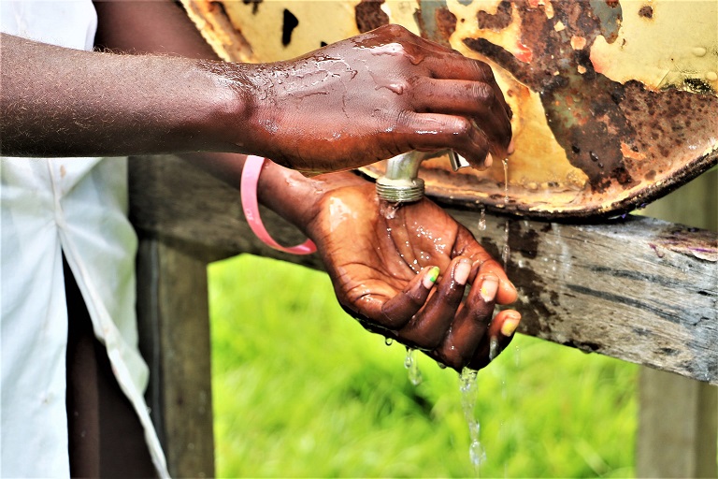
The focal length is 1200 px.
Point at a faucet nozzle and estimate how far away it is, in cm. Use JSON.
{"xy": [409, 176], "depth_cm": 62.5}
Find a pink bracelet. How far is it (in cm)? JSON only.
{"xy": [254, 208], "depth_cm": 70.3}
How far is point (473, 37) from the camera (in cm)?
62.8
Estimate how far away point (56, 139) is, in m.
0.56
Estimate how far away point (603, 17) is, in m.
0.59
